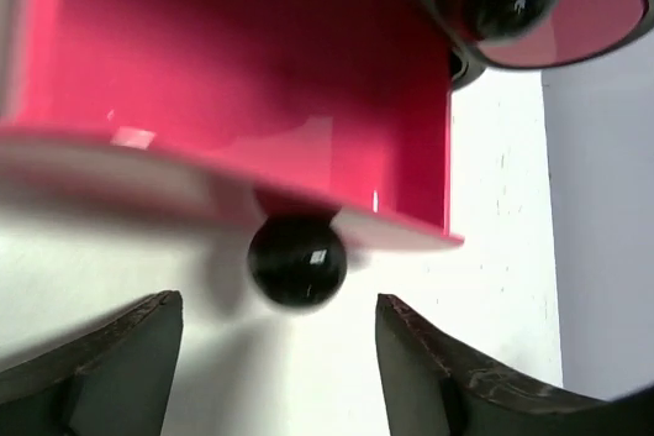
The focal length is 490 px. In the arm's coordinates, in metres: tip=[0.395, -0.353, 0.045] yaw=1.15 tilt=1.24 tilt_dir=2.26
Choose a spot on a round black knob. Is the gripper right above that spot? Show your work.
Round black knob: pixel (298, 253)
Going straight down, the gripper lands at: (275, 303)
Error right in the image ~ -0.003 m
Error up in the image ~ 0.015 m
Image right, in the arm's axes = (cos(yaw), sin(yaw)) = (cos(1.15), sin(1.15)) = (0.408, 0.913)
Image up, in the arm's axes = (-sin(yaw), cos(yaw)) = (-0.913, 0.408)
Move = error right * image right + error up * image up = -0.003 * (0.408, 0.913) + 0.015 * (-0.913, 0.408) = (-0.015, 0.003) m
Goal = tip + move = (0.395, -0.353) + (-0.015, 0.003) = (0.380, -0.350) m
Length of the move = sqrt((-0.015)**2 + 0.003**2) = 0.015 m
Lined up (within 0.02 m)? 0.015 < 0.02, so yes
